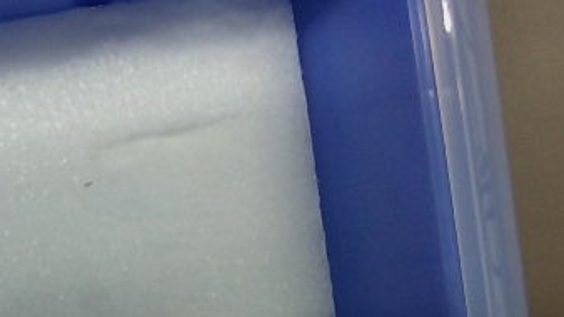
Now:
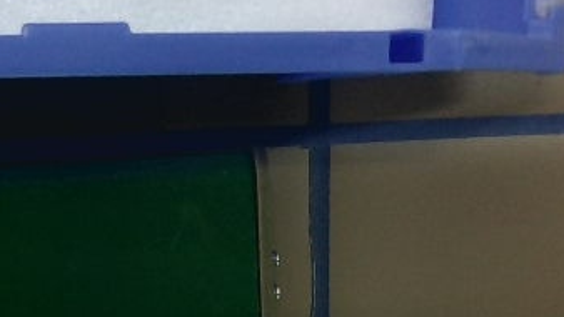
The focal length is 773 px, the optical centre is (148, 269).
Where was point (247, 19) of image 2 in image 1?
out of view
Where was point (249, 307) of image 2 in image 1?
out of view
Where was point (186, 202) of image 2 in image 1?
out of view
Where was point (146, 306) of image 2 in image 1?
out of view
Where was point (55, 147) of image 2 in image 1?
out of view
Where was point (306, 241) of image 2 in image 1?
out of view
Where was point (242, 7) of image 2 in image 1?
out of view
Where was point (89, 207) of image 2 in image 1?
out of view
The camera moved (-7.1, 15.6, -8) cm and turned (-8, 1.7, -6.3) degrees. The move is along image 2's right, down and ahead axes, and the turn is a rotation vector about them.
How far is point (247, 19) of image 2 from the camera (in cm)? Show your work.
Match in image 1: out of view, so can't triangulate
Depth by eye ≈ 32.2 cm
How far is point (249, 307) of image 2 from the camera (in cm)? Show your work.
Match in image 1: out of view, so can't triangulate
Depth by eye ≈ 30.4 cm
